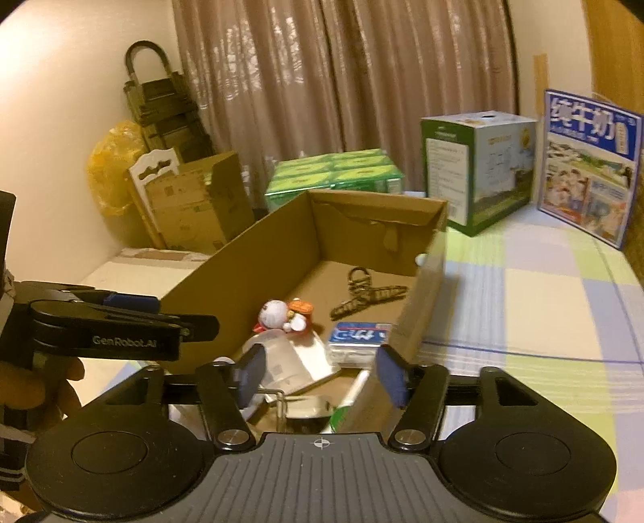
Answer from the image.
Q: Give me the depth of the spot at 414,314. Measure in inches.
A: About 9.5 inches.
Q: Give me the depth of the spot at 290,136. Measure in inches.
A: About 62.1 inches.
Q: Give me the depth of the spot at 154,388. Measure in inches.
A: About 2.8 inches.
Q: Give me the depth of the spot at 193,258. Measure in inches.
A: About 46.9 inches.
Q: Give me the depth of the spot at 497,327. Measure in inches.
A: About 13.0 inches.
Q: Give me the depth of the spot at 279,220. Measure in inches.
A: About 15.8 inches.
